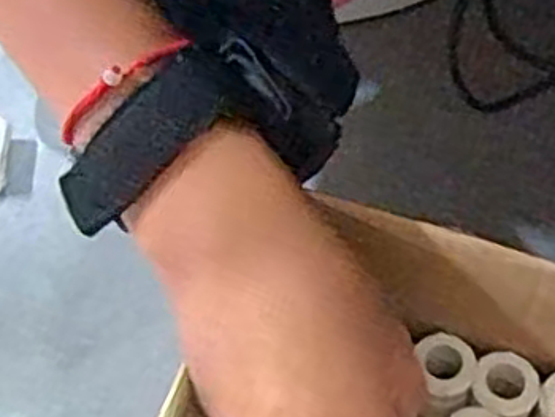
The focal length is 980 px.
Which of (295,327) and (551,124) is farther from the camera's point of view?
(551,124)

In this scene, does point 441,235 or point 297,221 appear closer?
point 297,221

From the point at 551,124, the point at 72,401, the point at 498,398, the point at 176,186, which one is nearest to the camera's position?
the point at 176,186

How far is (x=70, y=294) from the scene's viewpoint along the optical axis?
0.484 m

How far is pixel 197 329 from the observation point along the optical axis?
31.0cm

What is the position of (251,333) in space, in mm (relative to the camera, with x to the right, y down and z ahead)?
(-8, 38, 303)

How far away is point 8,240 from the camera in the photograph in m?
0.509

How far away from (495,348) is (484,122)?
0.494 feet

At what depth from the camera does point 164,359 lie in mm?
464

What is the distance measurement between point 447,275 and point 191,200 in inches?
4.87

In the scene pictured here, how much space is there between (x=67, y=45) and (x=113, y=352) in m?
0.190

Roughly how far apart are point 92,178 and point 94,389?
17.7 centimetres

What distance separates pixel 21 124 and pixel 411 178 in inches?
8.60

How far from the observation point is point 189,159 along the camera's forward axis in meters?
0.295

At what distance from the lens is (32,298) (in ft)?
1.596

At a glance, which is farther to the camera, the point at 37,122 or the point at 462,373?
the point at 37,122

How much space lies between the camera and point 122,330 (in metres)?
0.471

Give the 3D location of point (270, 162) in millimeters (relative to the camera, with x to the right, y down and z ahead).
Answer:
(-2, -14, 303)

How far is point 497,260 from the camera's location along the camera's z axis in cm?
36.0

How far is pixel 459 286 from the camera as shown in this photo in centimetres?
38.1

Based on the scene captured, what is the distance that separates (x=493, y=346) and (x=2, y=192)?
10.62 inches

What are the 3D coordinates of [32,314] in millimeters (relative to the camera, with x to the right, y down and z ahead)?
(-121, 52, 481)

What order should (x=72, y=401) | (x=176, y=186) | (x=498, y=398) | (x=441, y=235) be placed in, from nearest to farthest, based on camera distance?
1. (x=176, y=186)
2. (x=441, y=235)
3. (x=498, y=398)
4. (x=72, y=401)
